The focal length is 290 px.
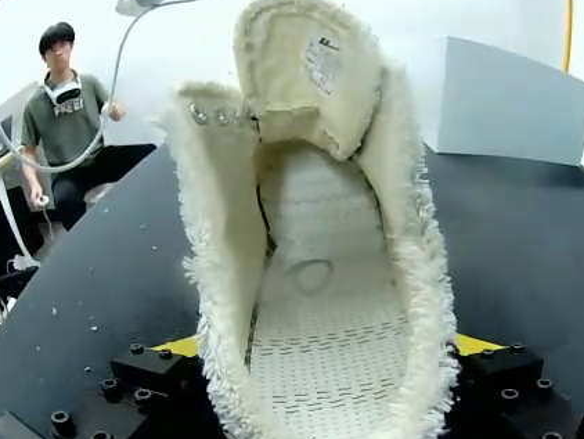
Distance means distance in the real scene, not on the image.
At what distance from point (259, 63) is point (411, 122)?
87 millimetres

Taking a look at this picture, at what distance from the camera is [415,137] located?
0.292 ft

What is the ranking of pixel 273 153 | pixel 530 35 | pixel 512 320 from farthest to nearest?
pixel 530 35
pixel 273 153
pixel 512 320

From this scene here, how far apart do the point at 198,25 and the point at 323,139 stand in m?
1.482

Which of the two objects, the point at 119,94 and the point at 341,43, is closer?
the point at 341,43

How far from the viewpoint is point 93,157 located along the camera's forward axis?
3.846ft

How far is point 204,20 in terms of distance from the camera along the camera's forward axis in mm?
1175

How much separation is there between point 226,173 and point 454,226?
0.153 m

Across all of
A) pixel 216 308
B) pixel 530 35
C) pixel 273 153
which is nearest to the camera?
pixel 216 308

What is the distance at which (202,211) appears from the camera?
92 millimetres

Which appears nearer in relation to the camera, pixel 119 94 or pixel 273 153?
pixel 273 153

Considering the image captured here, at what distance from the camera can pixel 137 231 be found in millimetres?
199

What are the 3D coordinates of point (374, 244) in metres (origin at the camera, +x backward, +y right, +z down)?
(-0.133, 0.039, 0.012)

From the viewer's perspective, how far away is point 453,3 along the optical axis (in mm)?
1006

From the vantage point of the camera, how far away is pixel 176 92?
0.102 meters

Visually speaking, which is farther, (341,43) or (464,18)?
(464,18)

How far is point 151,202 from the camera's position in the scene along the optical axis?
240 mm

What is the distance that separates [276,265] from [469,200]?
174mm

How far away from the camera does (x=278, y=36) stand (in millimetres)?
128

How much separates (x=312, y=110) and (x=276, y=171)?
3.9 centimetres

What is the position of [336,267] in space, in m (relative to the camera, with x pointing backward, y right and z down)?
(-0.129, 0.020, 0.022)

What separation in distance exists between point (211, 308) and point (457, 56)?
12.86 inches

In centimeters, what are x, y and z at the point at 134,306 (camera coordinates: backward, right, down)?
(-13.7, -8.6, 4.5)
